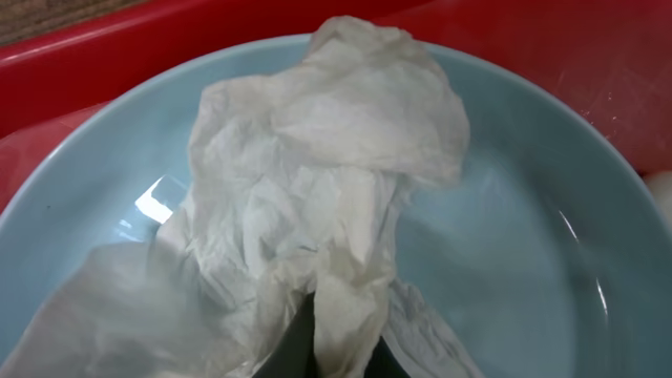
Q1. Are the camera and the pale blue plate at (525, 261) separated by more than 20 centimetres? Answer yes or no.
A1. no

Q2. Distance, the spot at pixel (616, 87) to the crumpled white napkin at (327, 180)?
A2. ~8.9 centimetres

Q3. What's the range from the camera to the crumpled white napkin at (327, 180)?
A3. ~9.1 centimetres

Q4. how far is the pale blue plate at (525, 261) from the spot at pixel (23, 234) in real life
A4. ~14.4 centimetres

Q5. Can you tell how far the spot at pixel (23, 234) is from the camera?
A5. ~9.2 centimetres

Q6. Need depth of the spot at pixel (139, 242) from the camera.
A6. ~10.0 centimetres

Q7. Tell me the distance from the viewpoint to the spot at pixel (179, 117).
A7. ~9.5 centimetres

